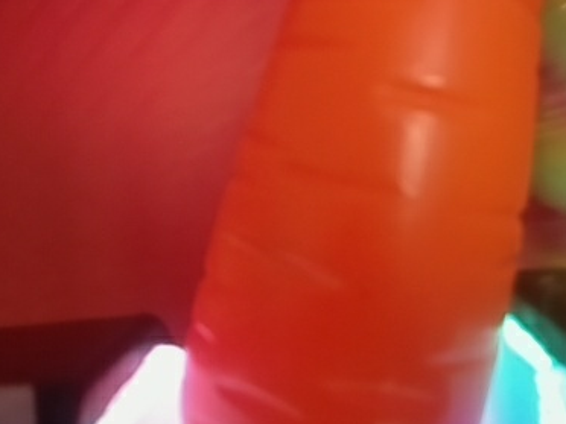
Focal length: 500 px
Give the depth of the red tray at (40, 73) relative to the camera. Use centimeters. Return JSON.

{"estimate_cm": 12.1}

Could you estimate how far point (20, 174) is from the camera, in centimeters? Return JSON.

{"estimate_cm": 12.5}

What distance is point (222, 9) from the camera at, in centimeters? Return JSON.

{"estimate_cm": 11.7}

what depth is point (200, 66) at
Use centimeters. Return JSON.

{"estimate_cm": 12.0}

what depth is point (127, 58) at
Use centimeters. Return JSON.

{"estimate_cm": 12.0}

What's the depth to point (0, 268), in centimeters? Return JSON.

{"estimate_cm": 12.9}

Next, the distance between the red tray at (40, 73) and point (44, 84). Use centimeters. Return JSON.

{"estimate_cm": 0.3}

